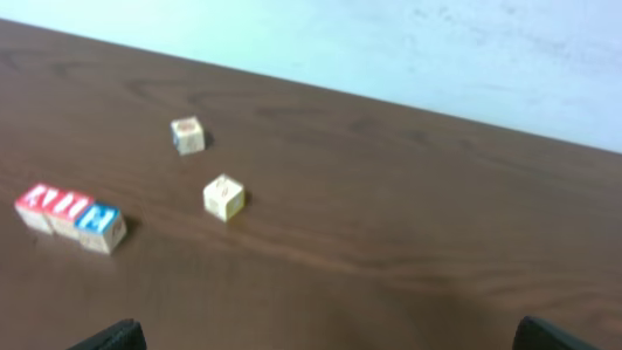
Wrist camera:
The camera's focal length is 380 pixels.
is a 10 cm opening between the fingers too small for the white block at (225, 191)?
no
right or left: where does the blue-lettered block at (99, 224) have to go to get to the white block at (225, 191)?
right
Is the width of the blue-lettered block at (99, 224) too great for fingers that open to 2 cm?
yes
